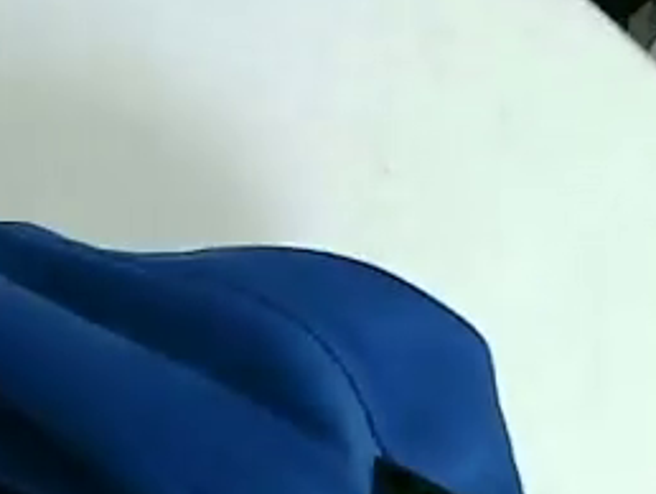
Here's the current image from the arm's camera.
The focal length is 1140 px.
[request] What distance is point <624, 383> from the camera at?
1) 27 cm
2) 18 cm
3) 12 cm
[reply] 1
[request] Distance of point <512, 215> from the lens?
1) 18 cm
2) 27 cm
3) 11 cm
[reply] 2
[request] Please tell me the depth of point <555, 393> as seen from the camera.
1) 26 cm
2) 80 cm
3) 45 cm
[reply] 1
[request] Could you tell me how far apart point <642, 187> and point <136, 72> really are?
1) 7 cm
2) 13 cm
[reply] 2
